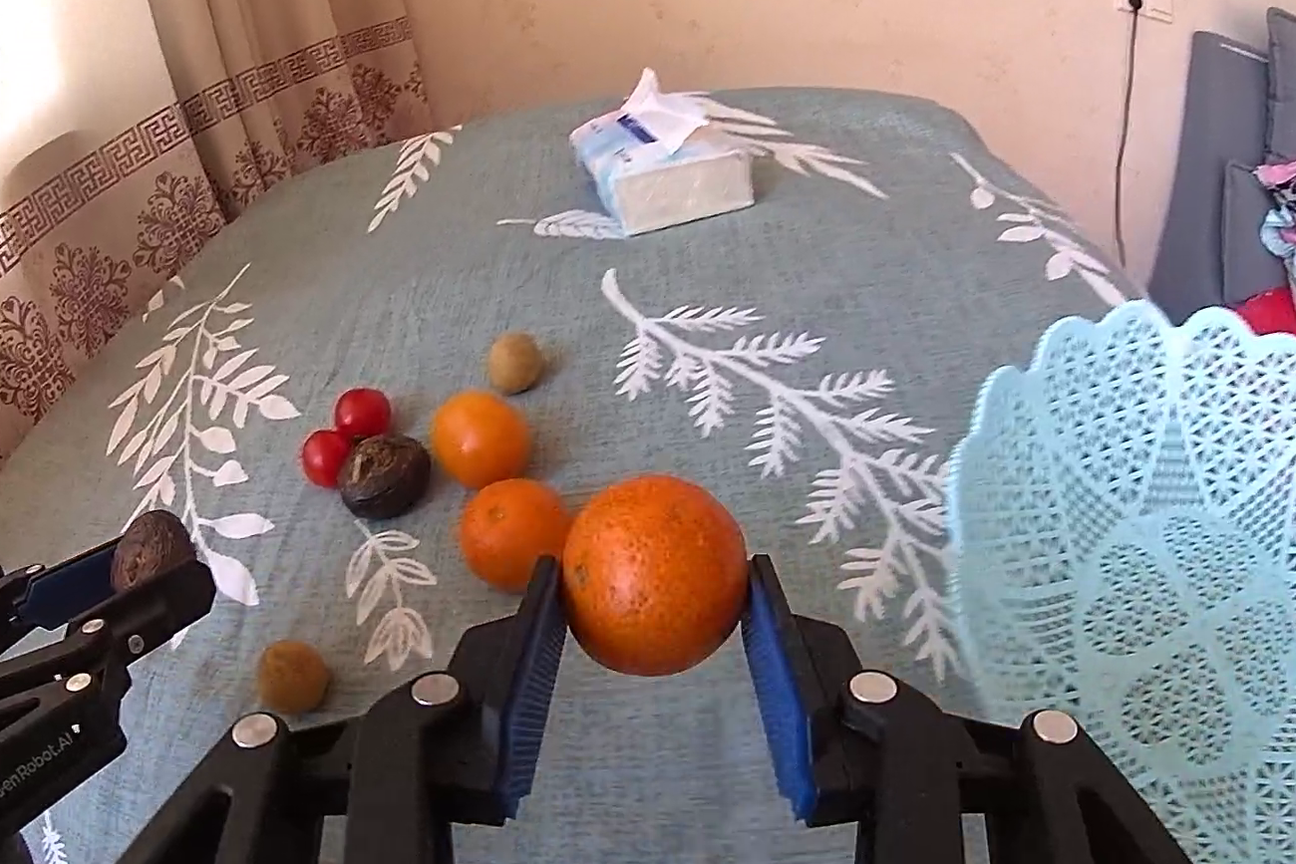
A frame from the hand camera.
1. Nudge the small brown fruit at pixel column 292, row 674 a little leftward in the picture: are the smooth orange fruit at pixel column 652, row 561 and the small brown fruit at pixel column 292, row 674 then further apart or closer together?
further apart
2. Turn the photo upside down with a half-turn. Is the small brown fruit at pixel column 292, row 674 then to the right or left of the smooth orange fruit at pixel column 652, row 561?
right
